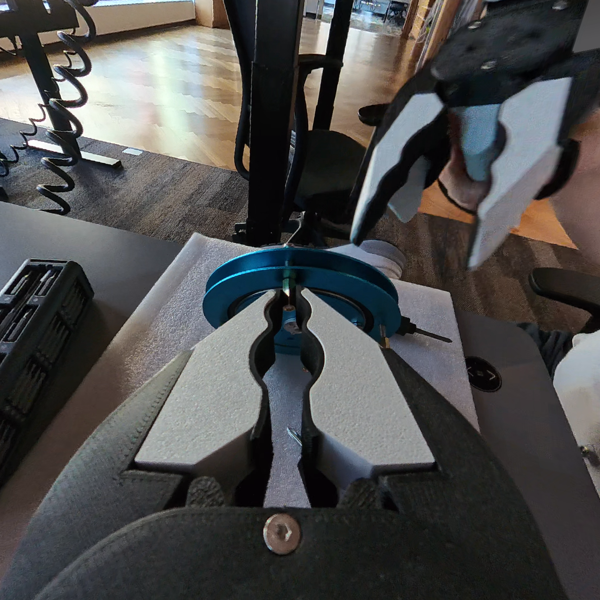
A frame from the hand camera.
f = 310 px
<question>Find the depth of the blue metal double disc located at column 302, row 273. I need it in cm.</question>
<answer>Roughly 14.5 centimetres from the viewpoint.</answer>
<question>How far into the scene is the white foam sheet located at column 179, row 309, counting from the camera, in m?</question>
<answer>0.261 metres or so.</answer>
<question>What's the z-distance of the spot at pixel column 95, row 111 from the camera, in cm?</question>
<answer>It's about 237.5 centimetres away.</answer>
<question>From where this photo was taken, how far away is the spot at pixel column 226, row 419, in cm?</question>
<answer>7.2 centimetres, roughly.</answer>
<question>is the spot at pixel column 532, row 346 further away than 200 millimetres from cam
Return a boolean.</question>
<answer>True</answer>
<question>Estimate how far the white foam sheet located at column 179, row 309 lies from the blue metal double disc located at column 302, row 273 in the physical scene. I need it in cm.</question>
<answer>That's roughly 15.8 centimetres.</answer>
